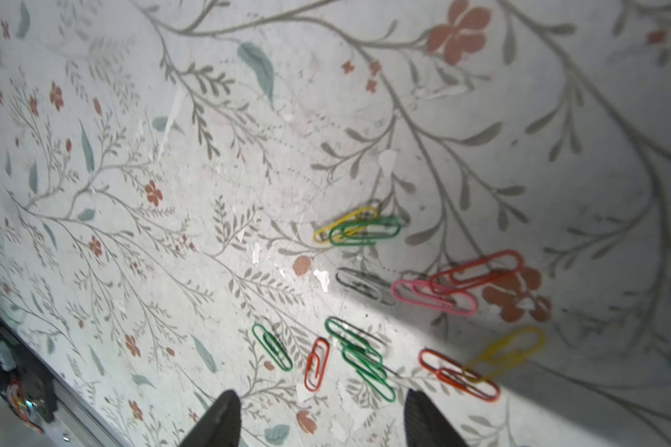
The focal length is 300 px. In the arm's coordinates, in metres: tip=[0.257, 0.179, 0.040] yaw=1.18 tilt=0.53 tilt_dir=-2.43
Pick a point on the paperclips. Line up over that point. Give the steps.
Paperclips: pixel (363, 359)
Going straight down, the gripper lands at: (365, 351)
Error right in the image ≈ -0.001 m
Error up in the image ≈ -0.004 m
Image right, in the arm's axes = (cos(yaw), sin(yaw)) = (cos(1.18), sin(1.18)) = (0.381, 0.925)
Image up, in the arm's axes = (-sin(yaw), cos(yaw)) = (-0.925, 0.381)
Move = error right · image right + error up · image up = -0.001 · (0.381, 0.925) + (-0.004) · (-0.925, 0.381) = (0.003, -0.002) m
Target = tip + move = (0.257, 0.179) + (0.003, -0.002) = (0.260, 0.177) m
Distance to move = √(0.003² + (-0.002)²) = 0.004 m
Lined up before the move (within 0.02 m)? 0.004 < 0.02, so yes
